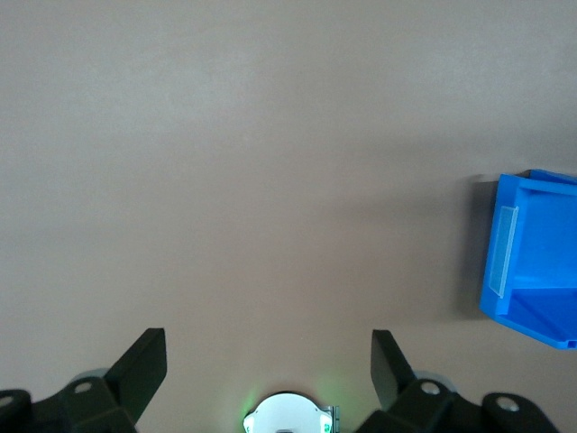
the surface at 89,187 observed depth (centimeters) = 61.9
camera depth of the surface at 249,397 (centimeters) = 73.2
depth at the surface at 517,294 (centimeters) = 63.0
